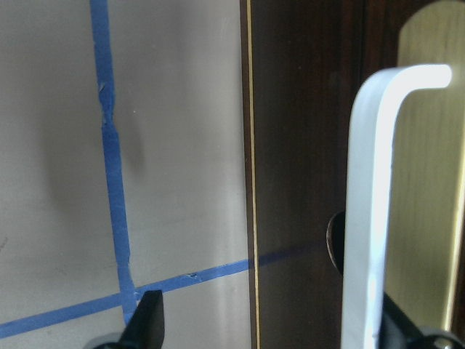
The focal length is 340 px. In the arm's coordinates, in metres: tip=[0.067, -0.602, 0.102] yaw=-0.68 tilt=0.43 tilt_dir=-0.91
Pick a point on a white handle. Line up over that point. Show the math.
White handle: at (381, 94)
Where the gripper would land: (193, 226)
Gap right in the picture ≈ 0.019 m
Gap up in the picture ≈ 0.093 m
Picture right, in the arm's axes = (cos(yaw), sin(yaw)) = (cos(-0.68), sin(-0.68)) = (0.778, -0.629)
Picture up, in the arm's axes = (-sin(yaw), cos(yaw)) = (0.629, 0.778)
Move = gap right · picture right + gap up · picture up = 0.019 · (0.778, -0.629) + 0.093 · (0.629, 0.778) = (0.073, 0.060) m
New position = tip + move = (0.067, -0.602) + (0.073, 0.060) = (0.140, -0.542) m
Length of the move = √(0.073² + 0.060²) = 0.094 m
Lined up already (within 0.02 m)? 0.094 ≥ 0.02, so no
